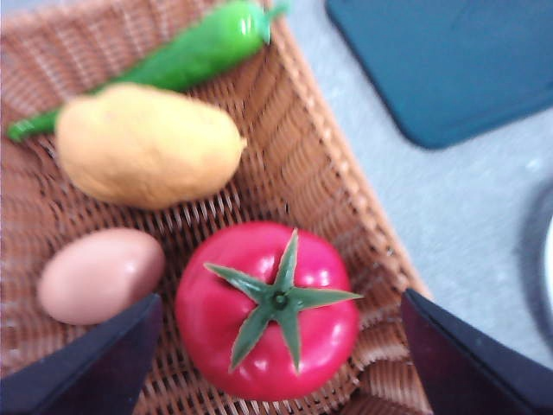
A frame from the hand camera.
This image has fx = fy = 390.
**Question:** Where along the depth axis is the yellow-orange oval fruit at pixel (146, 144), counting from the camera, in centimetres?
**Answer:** It's roughly 19.2 centimetres from the lens.

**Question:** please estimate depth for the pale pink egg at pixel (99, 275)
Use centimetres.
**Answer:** I'd say 18.8 centimetres.

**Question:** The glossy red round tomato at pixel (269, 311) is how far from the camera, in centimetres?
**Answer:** 15.4 centimetres.

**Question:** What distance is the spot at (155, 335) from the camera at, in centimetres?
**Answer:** Maybe 11.8 centimetres.

